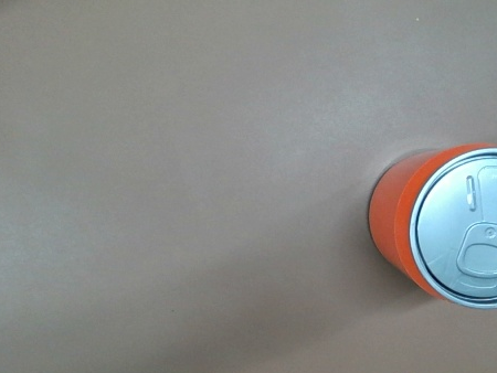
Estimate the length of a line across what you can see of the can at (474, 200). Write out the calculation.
Physical size ≈ 16.2 cm
Endpoints: (446, 299), (491, 146)
Apparent size = √((491 − 446)² + (299 − 146)²) = 159 px
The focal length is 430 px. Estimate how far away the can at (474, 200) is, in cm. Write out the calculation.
Depth = focal length × physical size / apparent size = 430 × 16.2 / 159 = 43.8 cm
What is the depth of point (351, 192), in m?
0.628
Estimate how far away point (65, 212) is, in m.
0.634
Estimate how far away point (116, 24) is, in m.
0.599
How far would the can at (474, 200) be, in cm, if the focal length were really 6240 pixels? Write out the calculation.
Depth = focal length × physical size / apparent size = 6240 × 16.2 / 159 = 635.8 cm
